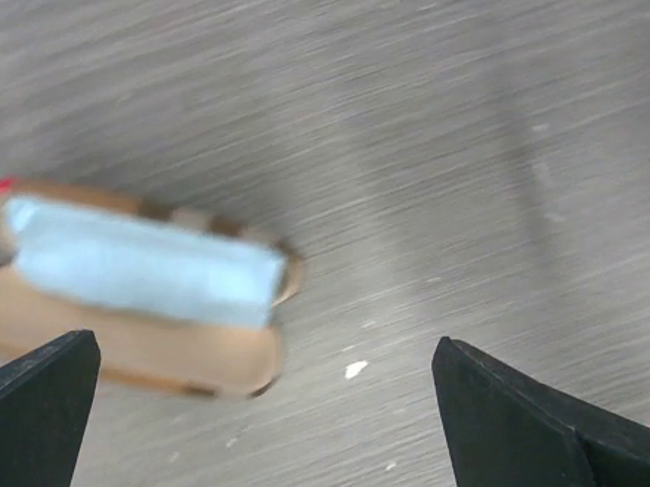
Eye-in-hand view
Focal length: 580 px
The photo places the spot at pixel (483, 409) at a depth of 11.6 centimetres.
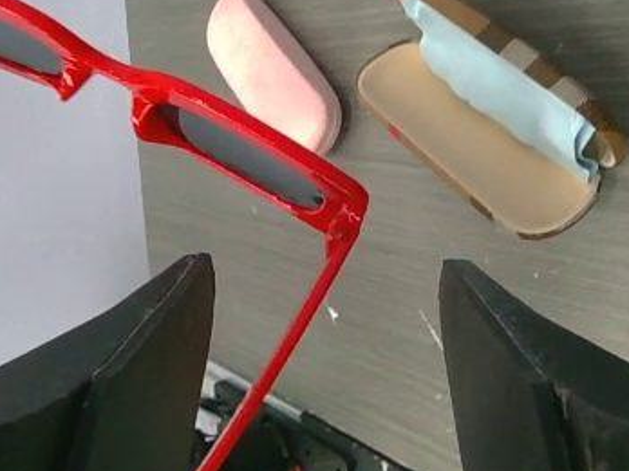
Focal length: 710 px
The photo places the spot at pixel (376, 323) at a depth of 52.8 centimetres.
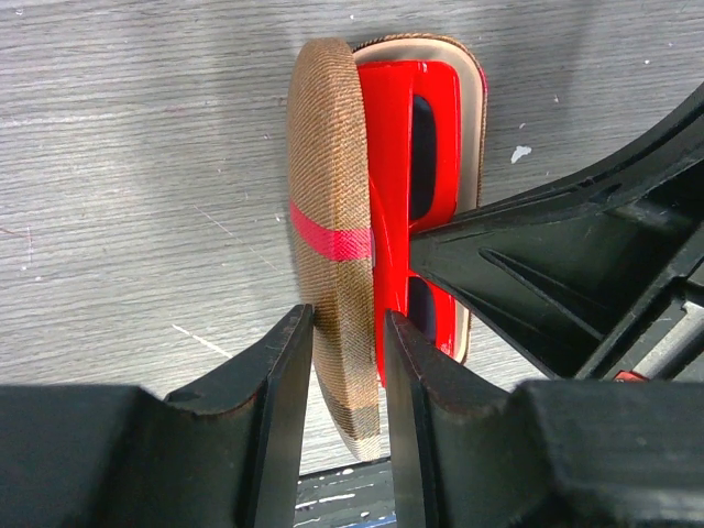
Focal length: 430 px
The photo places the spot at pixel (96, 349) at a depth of 20.3 centimetres.
